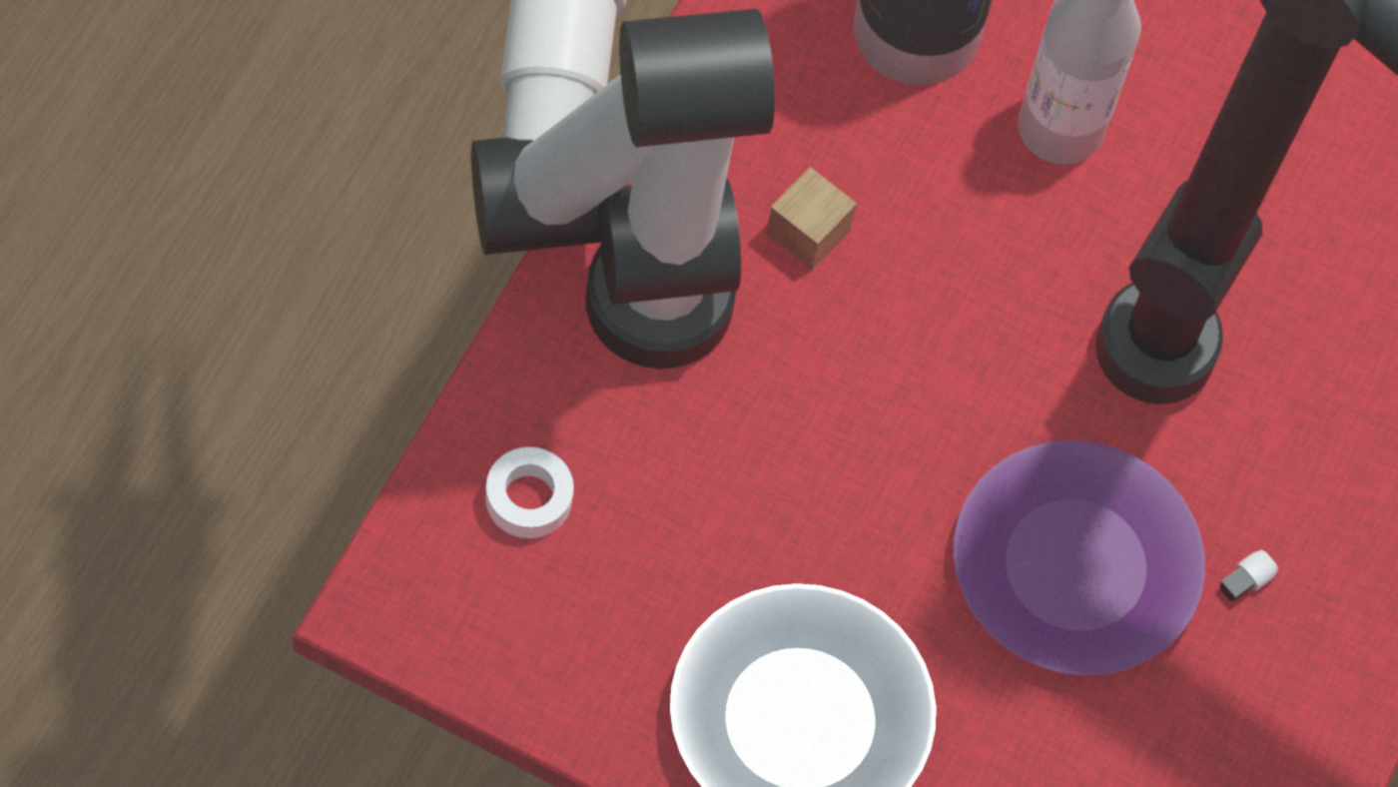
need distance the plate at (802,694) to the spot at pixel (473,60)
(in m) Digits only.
1.1
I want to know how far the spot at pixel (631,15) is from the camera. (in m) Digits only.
3.6
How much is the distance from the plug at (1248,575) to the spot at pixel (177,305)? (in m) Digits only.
1.1
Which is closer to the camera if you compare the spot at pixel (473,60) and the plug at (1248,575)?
plug at (1248,575)
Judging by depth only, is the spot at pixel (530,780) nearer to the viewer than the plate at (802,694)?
No
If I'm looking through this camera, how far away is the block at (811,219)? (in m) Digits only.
2.7
